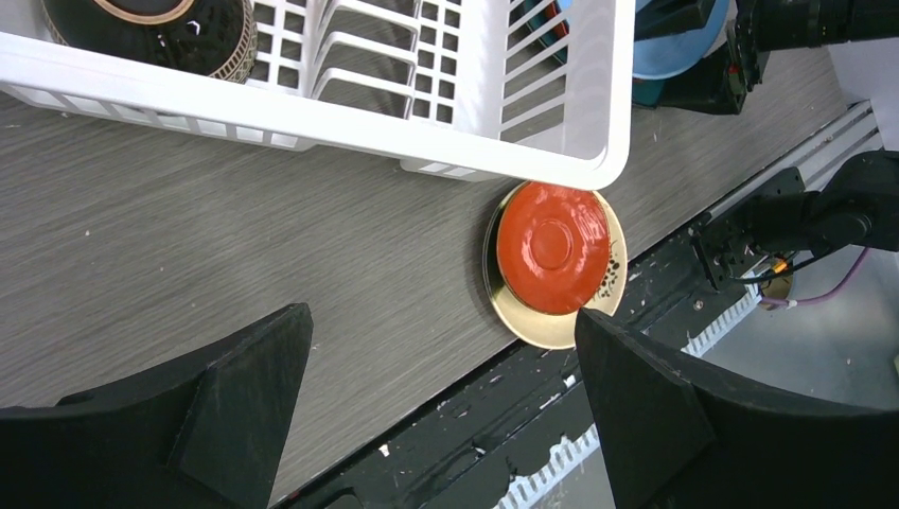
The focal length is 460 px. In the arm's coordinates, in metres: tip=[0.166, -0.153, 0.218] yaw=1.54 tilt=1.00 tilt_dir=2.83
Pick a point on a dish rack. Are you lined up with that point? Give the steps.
Dish rack: pixel (491, 113)
Spot straight below the gripper: (334, 300)
Offset right in the picture: about 0.118 m
Offset up in the picture: about 0.149 m
Picture right, in the arm's axes = (cos(yaw), sin(yaw)) = (cos(1.54), sin(1.54)) = (0.031, 1.000)
Picture up, in the arm's axes = (-sin(yaw), cos(yaw)) = (-1.000, 0.031)
Move = offset right * picture right + offset up * picture up = 0.118 * (0.031, 1.000) + 0.149 * (-1.000, 0.031) = (-0.145, 0.123) m
Goal = tip + move = (0.166, -0.153) + (-0.145, 0.123) = (0.021, -0.030) m
Distance to move = sqrt((-0.145)^2 + 0.123^2) = 0.190 m
Lined up (within 0.02 m)? 0.190 >= 0.02, so no
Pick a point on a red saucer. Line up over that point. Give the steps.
Red saucer: pixel (553, 249)
Spot straight below the gripper: (334, 300)
Offset right in the picture: about 0.186 m
Offset up in the picture: about 0.042 m
Picture right, in the arm's axes = (cos(yaw), sin(yaw)) = (cos(1.54), sin(1.54)) = (0.031, 1.000)
Picture up, in the arm's axes = (-sin(yaw), cos(yaw)) = (-1.000, 0.031)
Move = offset right * picture right + offset up * picture up = 0.186 * (0.031, 1.000) + 0.042 * (-1.000, 0.031) = (-0.036, 0.187) m
Goal = tip + move = (0.166, -0.153) + (-0.036, 0.187) = (0.130, 0.034) m
Distance to move = sqrt((-0.036)^2 + 0.187^2) = 0.190 m
Lined up before the move (within 0.02 m)? 0.190 >= 0.02, so no
